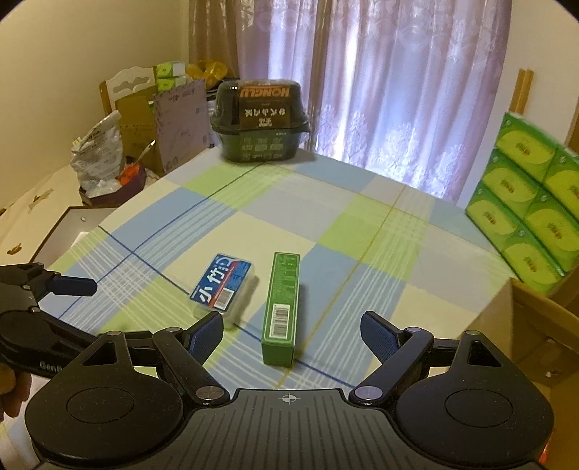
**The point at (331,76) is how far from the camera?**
approx. 117.5 centimeters

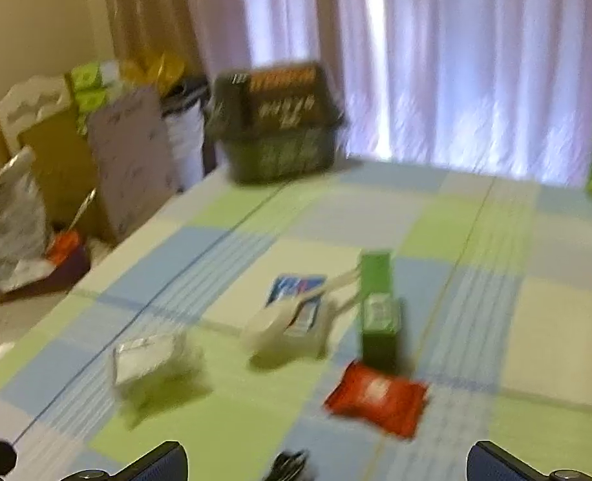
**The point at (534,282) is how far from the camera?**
approx. 47.6 centimeters

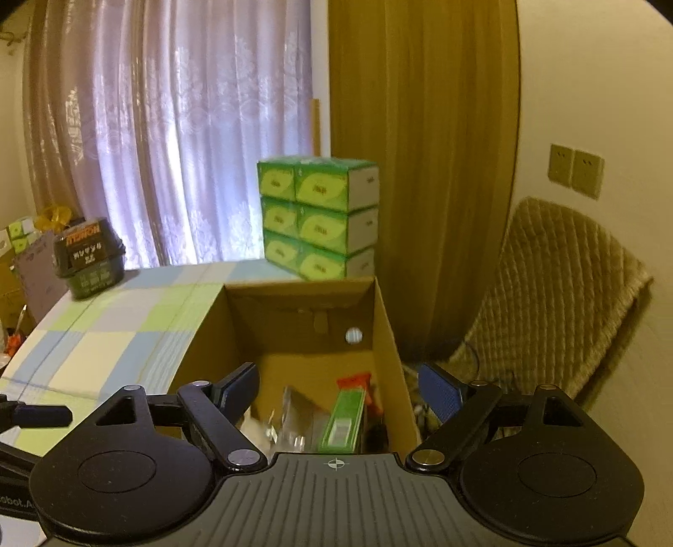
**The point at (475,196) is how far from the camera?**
approx. 75.7 centimeters

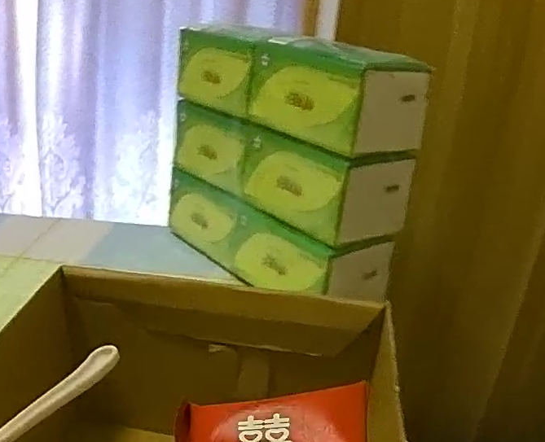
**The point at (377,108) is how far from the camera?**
approx. 49.7 centimeters

